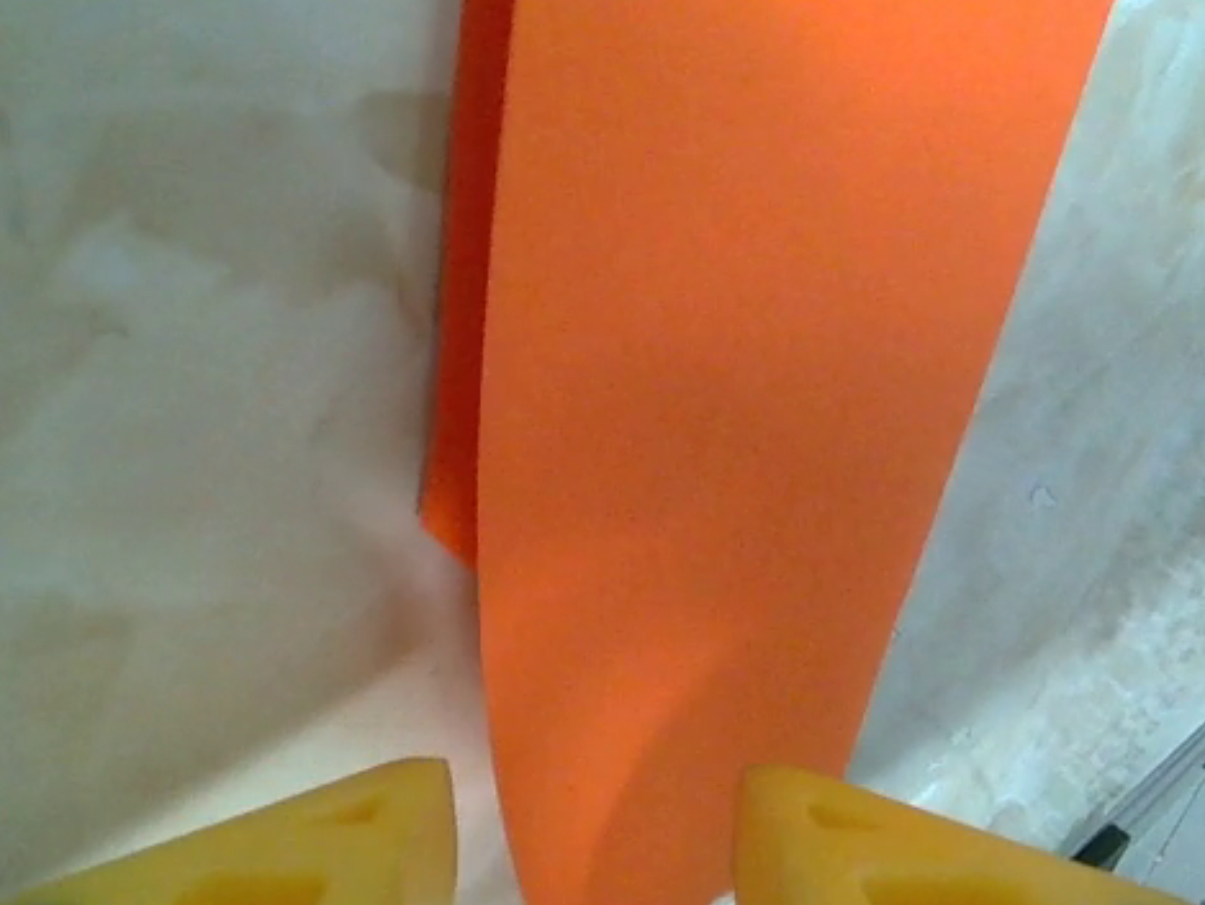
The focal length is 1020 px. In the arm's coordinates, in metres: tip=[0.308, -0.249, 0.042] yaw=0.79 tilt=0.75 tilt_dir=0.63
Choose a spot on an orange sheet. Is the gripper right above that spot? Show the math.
Orange sheet: pixel (805, 37)
Going straight down, the gripper lands at: (476, 702)
Gap right in the picture ~ 0.044 m
Gap up in the picture ~ 0.059 m
Picture right, in the arm's axes = (cos(yaw), sin(yaw)) = (cos(0.79), sin(0.79)) = (0.704, 0.710)
Picture up, in the arm's axes = (-sin(yaw), cos(yaw)) = (-0.710, 0.704)
Move = gap right * picture right + gap up * picture up = 0.044 * (0.704, 0.710) + 0.059 * (-0.710, 0.704) = (-0.011, 0.073) m
Target = tip + move = (0.308, -0.249) + (-0.011, 0.073) = (0.297, -0.176) m
Distance to move = sqrt((-0.011)**2 + 0.073**2) = 0.074 m
Lined up (within 0.02 m)? 0.074 >= 0.02, so no
